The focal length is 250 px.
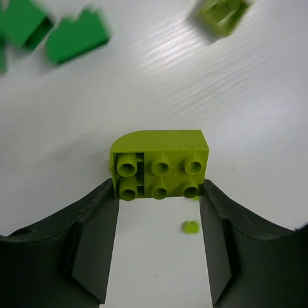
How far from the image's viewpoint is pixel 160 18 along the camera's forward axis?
8.39 inches

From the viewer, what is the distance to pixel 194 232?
10.48 inches

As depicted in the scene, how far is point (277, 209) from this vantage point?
0.950 ft

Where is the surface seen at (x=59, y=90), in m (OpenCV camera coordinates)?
(-0.078, -0.053, 0.213)

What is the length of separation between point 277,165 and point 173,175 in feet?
0.652

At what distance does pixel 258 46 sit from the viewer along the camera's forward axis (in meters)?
0.235

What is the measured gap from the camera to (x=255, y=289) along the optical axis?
0.200 ft

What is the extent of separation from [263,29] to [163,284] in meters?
0.287

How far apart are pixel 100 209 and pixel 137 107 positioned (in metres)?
0.136

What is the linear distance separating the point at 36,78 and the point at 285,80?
23.4cm

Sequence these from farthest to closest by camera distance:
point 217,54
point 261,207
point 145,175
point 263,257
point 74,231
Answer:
point 261,207, point 217,54, point 145,175, point 74,231, point 263,257

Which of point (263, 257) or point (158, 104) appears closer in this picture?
point (263, 257)

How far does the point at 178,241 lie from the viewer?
0.273m

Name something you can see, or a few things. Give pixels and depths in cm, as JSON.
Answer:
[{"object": "lime-yellow lego", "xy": [158, 163], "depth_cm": 12.0}]

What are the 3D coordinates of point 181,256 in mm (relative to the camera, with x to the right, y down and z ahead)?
(31, 115, 279)

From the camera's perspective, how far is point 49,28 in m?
0.196

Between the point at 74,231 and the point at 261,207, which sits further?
the point at 261,207

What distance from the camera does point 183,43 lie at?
0.222 m
